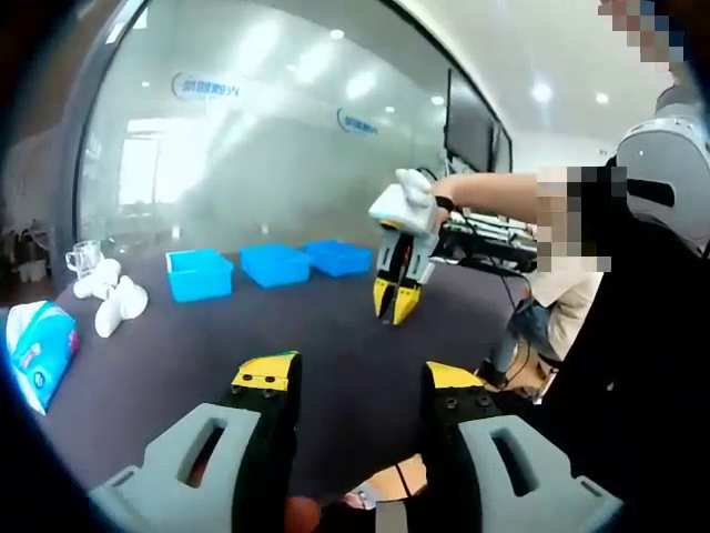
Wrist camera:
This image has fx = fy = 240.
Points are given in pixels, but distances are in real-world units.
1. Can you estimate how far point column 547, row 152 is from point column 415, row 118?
292.9 centimeters
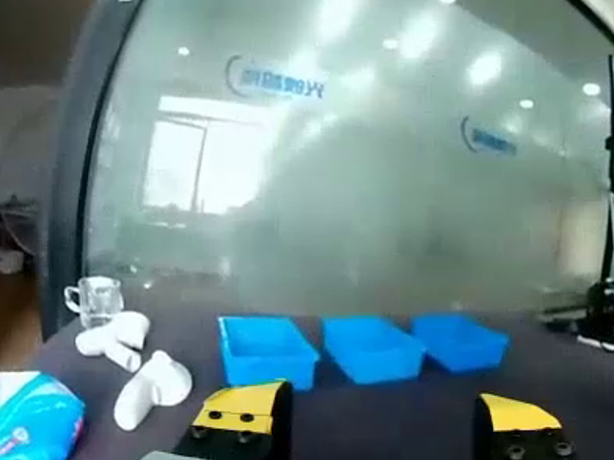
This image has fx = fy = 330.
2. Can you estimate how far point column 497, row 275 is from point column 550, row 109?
67.8 centimeters
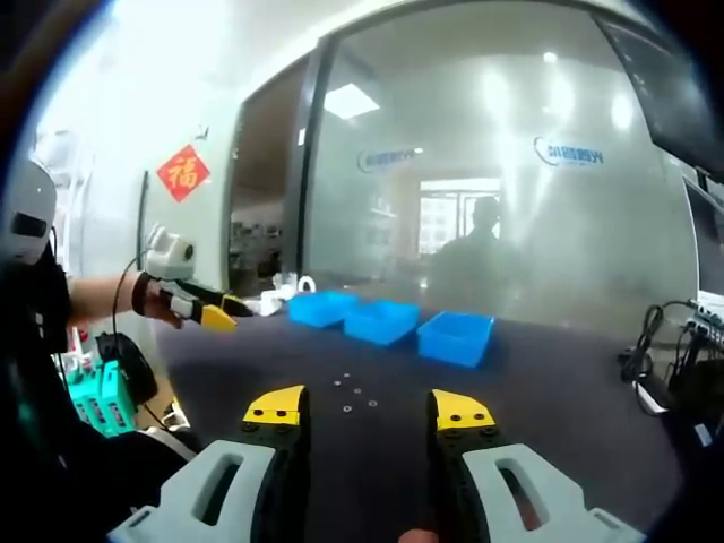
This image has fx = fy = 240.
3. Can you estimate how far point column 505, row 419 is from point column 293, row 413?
25.7 centimeters
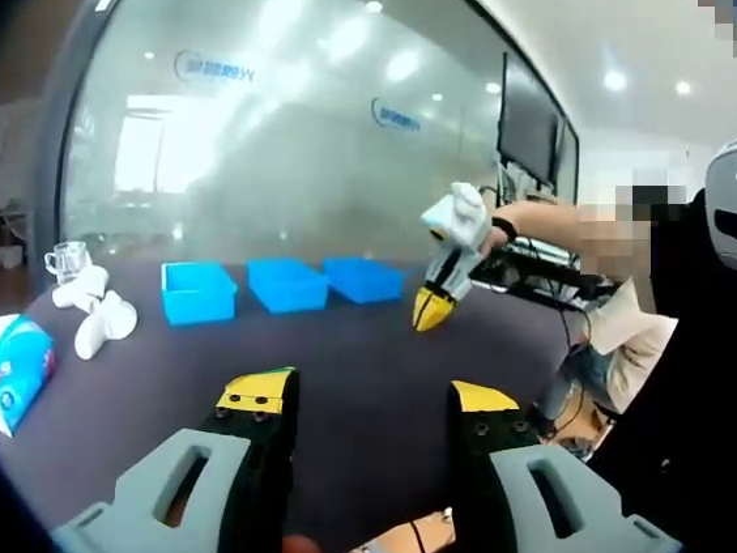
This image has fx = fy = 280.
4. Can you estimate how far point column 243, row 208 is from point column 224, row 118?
25.6 centimeters
